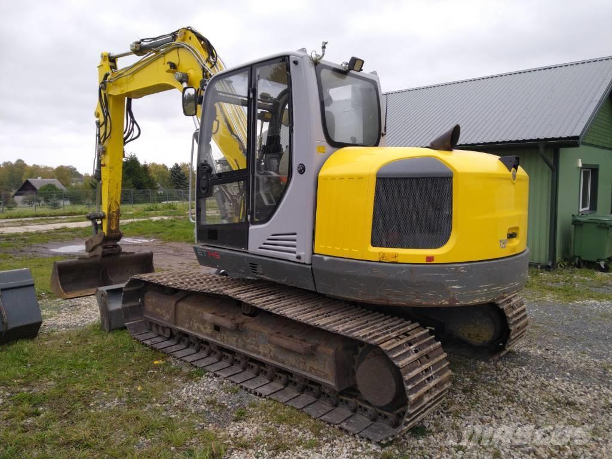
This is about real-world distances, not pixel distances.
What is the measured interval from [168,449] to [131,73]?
16.2 ft

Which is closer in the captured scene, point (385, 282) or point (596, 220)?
point (385, 282)

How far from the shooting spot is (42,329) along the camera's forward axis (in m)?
5.97

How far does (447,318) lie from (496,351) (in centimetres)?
59

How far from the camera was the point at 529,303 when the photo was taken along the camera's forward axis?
761 cm

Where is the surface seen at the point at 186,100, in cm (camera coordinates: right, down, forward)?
(-124, -133, 508)

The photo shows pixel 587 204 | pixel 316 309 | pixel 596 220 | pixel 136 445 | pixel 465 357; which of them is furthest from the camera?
pixel 587 204

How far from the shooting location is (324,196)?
389cm

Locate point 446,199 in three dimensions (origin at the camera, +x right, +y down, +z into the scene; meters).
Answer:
(1.01, -0.21, 3.52)

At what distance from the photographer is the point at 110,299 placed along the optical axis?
19.2 ft

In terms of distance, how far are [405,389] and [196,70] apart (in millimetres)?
4245

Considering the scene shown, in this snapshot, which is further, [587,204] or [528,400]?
[587,204]

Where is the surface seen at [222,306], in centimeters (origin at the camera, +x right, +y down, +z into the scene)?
(-86, 79, 503)

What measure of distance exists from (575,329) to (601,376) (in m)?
1.64

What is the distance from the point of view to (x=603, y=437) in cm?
366

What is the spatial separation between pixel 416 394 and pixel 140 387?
97.2 inches

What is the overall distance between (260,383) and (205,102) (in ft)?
9.04

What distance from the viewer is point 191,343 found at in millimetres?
5320

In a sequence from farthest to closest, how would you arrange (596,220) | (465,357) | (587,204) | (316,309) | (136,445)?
(587,204), (596,220), (465,357), (316,309), (136,445)

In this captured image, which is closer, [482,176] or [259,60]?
[482,176]

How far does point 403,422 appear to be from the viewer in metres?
3.36

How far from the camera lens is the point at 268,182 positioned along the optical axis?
4.34 meters

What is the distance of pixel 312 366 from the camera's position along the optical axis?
4039 mm
